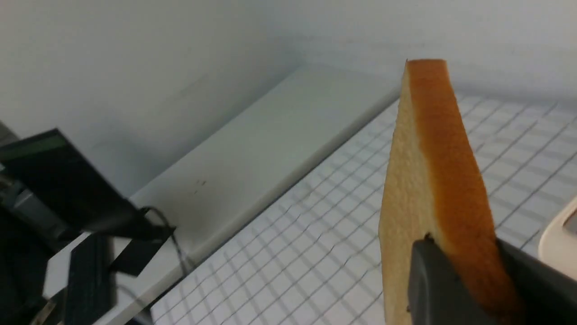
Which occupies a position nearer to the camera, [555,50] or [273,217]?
[555,50]

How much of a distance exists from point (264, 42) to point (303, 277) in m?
1.129

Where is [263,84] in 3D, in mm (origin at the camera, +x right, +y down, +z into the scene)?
(-135, -348, 1662)

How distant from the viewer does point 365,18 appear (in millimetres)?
1030

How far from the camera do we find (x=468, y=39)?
31.10 inches

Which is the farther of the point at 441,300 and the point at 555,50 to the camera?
the point at 555,50

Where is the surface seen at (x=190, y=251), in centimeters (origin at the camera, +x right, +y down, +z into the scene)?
(-25.7, 19.7, 98.6)

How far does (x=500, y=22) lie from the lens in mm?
705

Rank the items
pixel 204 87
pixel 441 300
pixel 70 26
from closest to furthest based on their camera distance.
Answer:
pixel 441 300 < pixel 70 26 < pixel 204 87

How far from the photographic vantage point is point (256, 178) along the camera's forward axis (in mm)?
1127

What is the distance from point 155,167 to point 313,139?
669mm

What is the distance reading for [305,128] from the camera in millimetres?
1223

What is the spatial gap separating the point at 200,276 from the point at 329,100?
65.0cm

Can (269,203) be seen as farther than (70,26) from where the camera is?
No

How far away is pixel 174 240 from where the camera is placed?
106.4 centimetres

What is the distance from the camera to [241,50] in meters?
1.585

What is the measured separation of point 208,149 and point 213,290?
73.5 cm

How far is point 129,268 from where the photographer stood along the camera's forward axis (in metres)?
1.053

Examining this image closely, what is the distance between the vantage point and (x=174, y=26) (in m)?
1.437

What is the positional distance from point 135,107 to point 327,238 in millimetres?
944

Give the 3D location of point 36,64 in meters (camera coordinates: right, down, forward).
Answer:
(-0.793, -0.321, 1.247)

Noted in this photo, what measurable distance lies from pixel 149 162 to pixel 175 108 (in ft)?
0.713

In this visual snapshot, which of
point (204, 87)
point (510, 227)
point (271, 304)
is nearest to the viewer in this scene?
point (510, 227)
